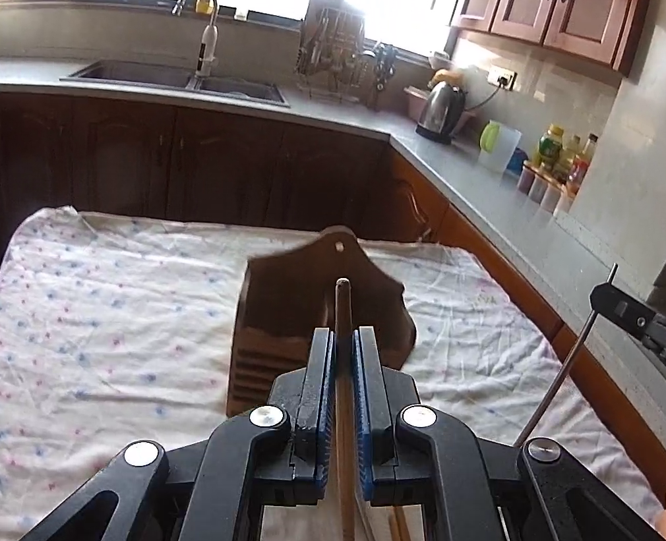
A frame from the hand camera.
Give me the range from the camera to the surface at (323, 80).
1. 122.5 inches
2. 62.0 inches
2
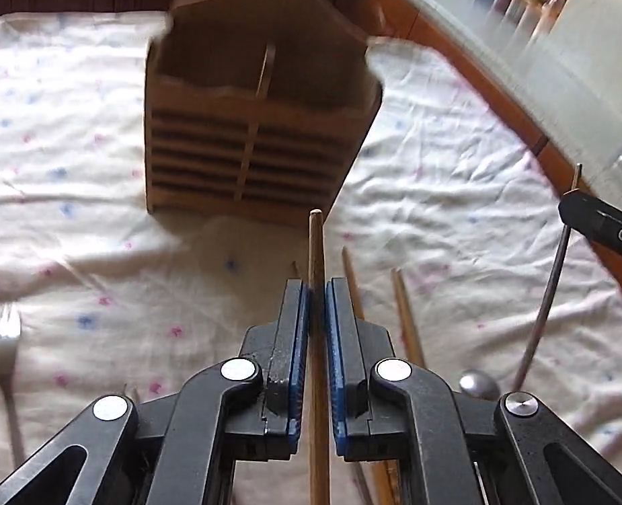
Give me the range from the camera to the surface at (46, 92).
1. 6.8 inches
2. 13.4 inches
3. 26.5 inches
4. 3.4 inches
2
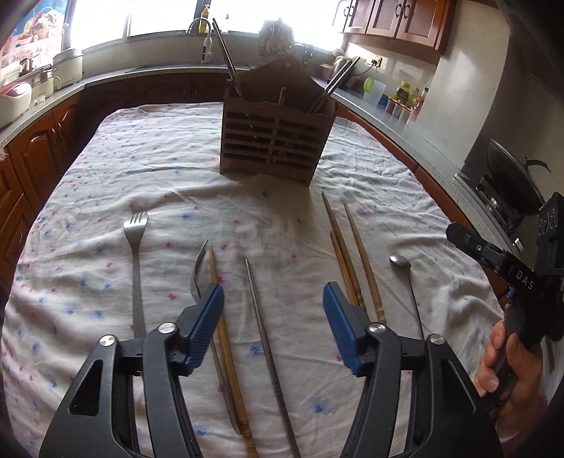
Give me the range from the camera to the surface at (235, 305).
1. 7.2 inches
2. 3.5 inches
1
